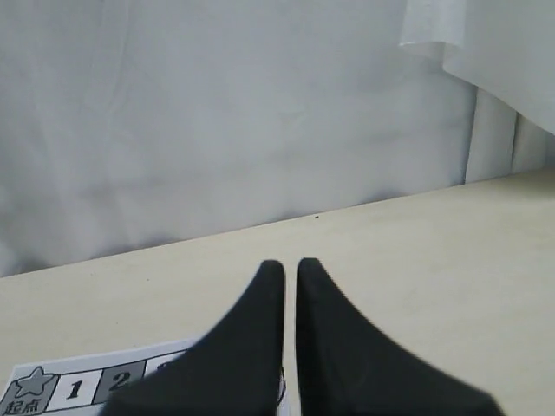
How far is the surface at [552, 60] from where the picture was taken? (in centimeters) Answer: The surface at [552, 60] sits about 57.0 centimeters away.
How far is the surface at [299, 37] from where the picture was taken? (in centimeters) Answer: The surface at [299, 37] sits about 58.9 centimeters away.
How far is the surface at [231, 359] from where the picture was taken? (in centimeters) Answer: The surface at [231, 359] sits about 6.8 centimeters away.
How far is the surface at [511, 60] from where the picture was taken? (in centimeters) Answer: The surface at [511, 60] sits about 59.5 centimeters away.
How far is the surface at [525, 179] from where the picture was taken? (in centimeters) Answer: The surface at [525, 179] sits about 71.7 centimeters away.
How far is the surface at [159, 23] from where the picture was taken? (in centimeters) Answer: The surface at [159, 23] sits about 55.4 centimeters away.
